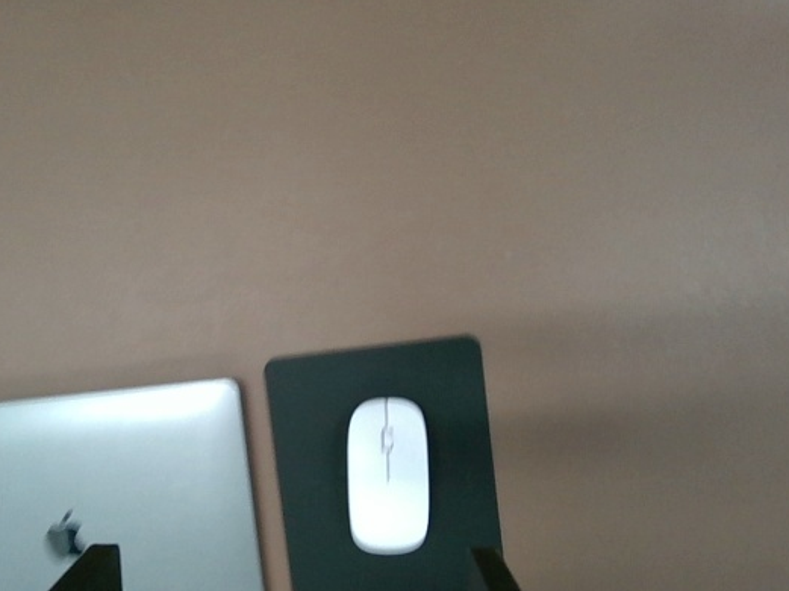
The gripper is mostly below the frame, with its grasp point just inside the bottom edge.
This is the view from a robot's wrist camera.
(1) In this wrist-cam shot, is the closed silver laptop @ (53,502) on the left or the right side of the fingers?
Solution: Left
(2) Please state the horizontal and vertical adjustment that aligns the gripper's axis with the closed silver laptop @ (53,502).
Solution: Left by 20.7 cm and down by 7.8 cm
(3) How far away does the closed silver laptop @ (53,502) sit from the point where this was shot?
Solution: 45.6 cm
